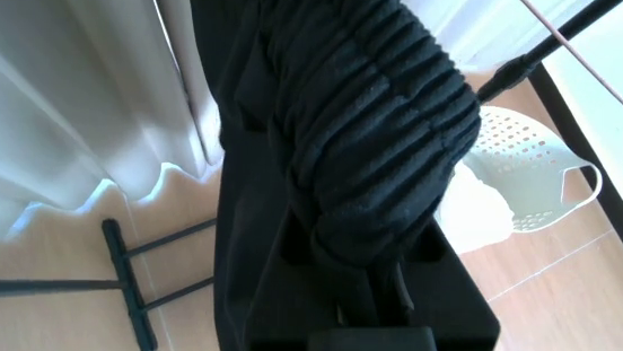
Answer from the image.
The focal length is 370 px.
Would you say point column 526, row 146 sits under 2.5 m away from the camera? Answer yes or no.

yes

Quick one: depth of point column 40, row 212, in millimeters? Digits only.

1119

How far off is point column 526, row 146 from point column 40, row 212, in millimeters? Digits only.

1548

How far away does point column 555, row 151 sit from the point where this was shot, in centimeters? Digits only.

113.6

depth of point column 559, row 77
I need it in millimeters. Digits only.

1466

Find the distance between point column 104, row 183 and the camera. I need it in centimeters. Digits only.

115.3

